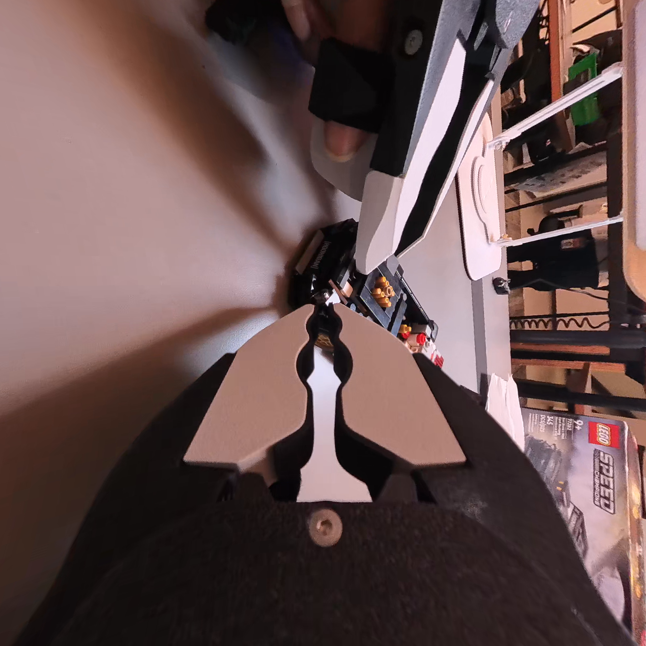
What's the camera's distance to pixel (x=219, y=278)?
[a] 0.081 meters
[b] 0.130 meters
[b] 0.130 meters
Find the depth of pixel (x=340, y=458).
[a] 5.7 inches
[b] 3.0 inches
[b] 3.0 inches
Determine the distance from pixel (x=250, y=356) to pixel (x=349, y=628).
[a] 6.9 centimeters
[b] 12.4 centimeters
[a] 6.9 centimeters
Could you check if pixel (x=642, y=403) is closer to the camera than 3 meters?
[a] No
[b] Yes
[b] Yes
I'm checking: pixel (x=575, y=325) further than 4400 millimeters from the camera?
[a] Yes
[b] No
[b] No
